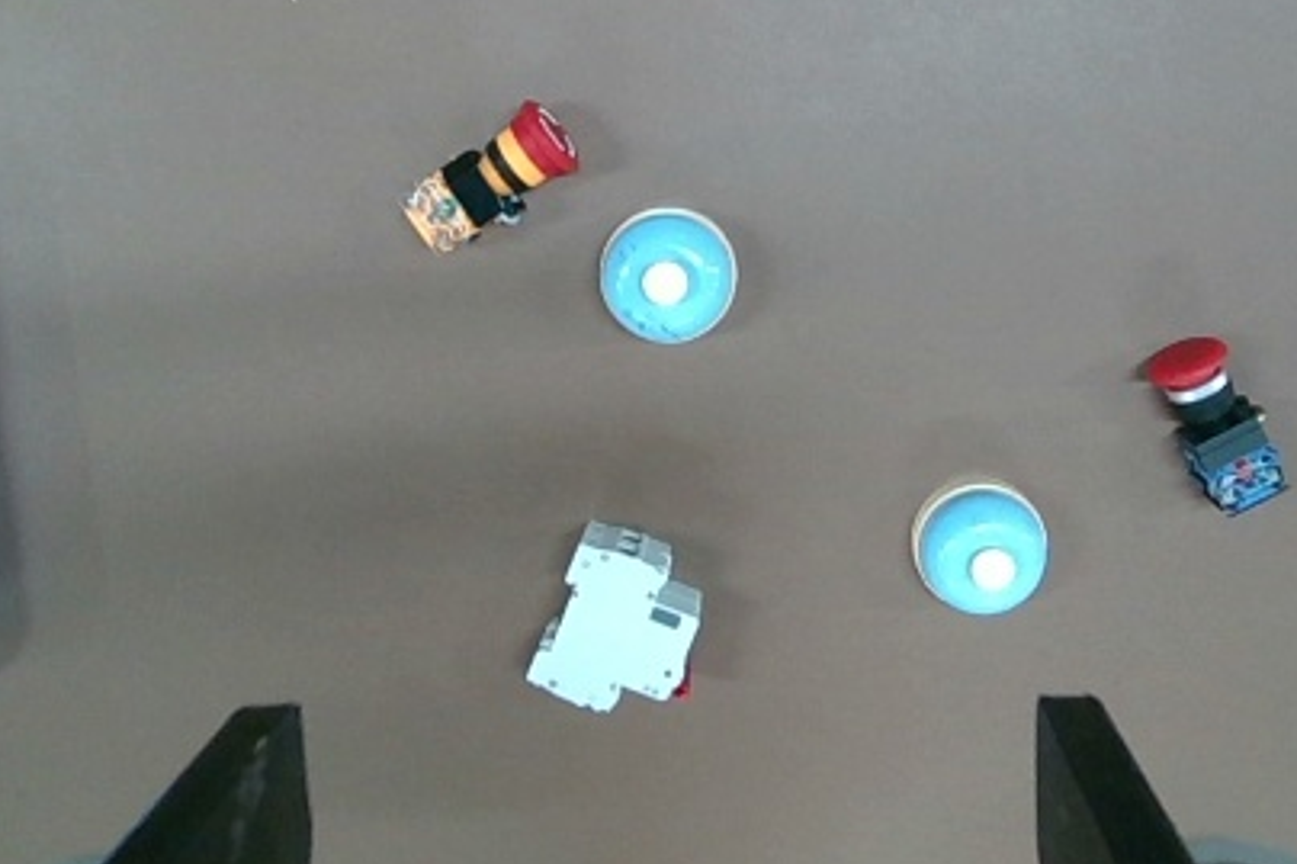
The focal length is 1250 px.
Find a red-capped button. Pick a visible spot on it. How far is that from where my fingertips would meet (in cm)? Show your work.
Where the fingertips would meet: pixel (670, 724), depth ≈ 16.4 cm
Red-capped button: pixel (1199, 361), depth ≈ 56.3 cm
Forward = object depth - fingertip depth = 56.3 - 16.4 = 39.9 cm
Right of the fingertips ≈ 21.4 cm
Down from the fingertips ≈ -1.9 cm
Total distance = √(forward² + right² + down²) = √(39.9² + 21.4² + (-1.9)²) = 45.3 cm
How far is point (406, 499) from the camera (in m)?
0.61
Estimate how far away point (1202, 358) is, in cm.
56.4
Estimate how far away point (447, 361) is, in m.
0.60
